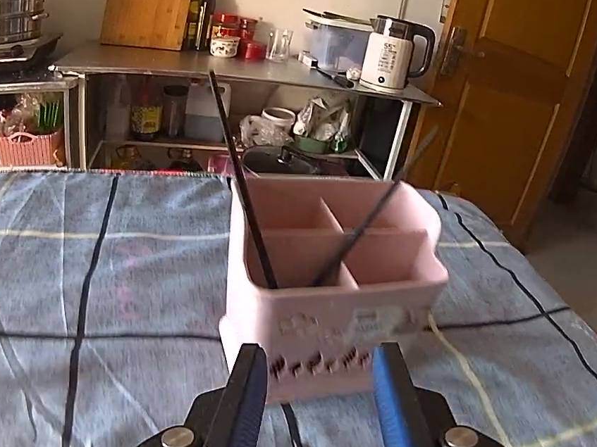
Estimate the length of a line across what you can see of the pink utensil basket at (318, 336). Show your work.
True size: about 17.0 cm
Edge pixels: (330, 394), (337, 178)
Size in the image = sqrt((337 - 330)^2 + (394 - 178)^2) = 216 px
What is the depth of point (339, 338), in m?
0.30
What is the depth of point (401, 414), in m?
0.09
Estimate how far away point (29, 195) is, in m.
0.46
